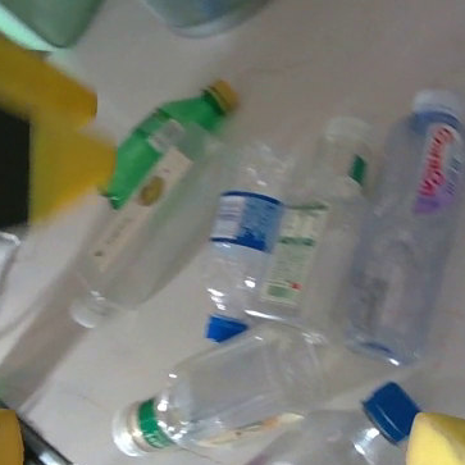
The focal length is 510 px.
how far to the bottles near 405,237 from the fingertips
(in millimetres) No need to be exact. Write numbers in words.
Two hundred forty-five millimetres.

